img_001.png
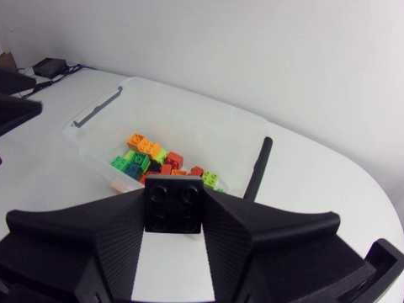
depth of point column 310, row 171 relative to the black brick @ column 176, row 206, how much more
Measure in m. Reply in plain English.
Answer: The front-to-back separation from the black brick @ column 176, row 206 back to point column 310, row 171 is 0.351 m.
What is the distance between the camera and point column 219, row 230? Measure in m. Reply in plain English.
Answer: Measured from the camera, point column 219, row 230 is 0.069 m away.
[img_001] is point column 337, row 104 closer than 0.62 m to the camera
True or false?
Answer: true
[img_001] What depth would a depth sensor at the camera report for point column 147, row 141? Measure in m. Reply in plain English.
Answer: Relative to the camera, point column 147, row 141 sits at a depth of 0.401 m.
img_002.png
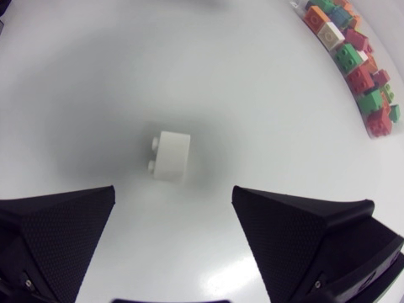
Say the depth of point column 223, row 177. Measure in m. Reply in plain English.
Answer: The z-distance from the camera to point column 223, row 177 is 0.151 m.
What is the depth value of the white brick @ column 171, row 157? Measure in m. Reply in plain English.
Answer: Looking through the camera, the white brick @ column 171, row 157 is about 0.117 m away.
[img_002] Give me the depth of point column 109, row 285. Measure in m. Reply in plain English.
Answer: Relative to the camera, point column 109, row 285 sits at a depth of 0.119 m.
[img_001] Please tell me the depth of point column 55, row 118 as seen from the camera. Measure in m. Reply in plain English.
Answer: The camera is separated from point column 55, row 118 by 0.492 m.
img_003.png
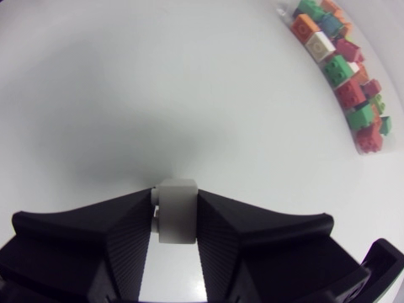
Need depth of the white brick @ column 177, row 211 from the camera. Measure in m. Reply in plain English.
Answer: The estimated depth of the white brick @ column 177, row 211 from the camera is 0.093 m.
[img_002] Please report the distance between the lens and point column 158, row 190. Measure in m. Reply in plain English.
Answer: In camera coordinates, point column 158, row 190 has a depth of 0.142 m.
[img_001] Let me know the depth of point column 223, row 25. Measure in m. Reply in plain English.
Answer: Relative to the camera, point column 223, row 25 sits at a depth of 0.419 m.
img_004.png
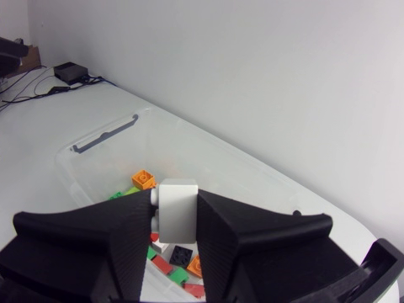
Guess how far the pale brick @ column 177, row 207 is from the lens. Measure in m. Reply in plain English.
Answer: The camera sees the pale brick @ column 177, row 207 at a depth of 0.092 m.
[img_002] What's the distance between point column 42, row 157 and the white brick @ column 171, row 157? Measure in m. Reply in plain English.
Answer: The distance separating point column 42, row 157 and the white brick @ column 171, row 157 is roughly 0.126 m.
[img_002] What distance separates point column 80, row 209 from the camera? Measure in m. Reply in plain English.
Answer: From where the picture was taken, point column 80, row 209 is about 0.063 m away.
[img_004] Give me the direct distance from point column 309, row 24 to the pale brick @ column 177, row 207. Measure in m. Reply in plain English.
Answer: The segment joining point column 309, row 24 and the pale brick @ column 177, row 207 has a length of 0.434 m.
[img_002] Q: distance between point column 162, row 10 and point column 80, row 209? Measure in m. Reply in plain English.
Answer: Straight-line distance, point column 162, row 10 to point column 80, row 209: 0.223 m.
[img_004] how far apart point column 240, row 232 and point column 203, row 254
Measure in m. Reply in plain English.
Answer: The vector from point column 240, row 232 to point column 203, row 254 has a length of 0.041 m.
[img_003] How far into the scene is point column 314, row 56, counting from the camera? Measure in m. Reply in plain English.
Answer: The picture puts point column 314, row 56 at a depth of 0.206 m.
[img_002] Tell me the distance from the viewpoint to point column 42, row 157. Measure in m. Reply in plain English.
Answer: As far as I can tell, point column 42, row 157 is 0.130 m from the camera.
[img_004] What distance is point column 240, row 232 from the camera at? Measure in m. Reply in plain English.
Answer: Along the camera's viewing axis, point column 240, row 232 is 0.045 m out.
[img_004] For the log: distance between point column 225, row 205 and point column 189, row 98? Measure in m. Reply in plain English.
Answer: Going straight from point column 225, row 205 to point column 189, row 98 covers 0.546 m.
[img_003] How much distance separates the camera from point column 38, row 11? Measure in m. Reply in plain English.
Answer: The estimated depth of point column 38, row 11 from the camera is 0.148 m.
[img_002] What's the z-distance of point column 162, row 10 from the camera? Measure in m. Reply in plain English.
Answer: The distance between the lens and point column 162, row 10 is 0.178 m.
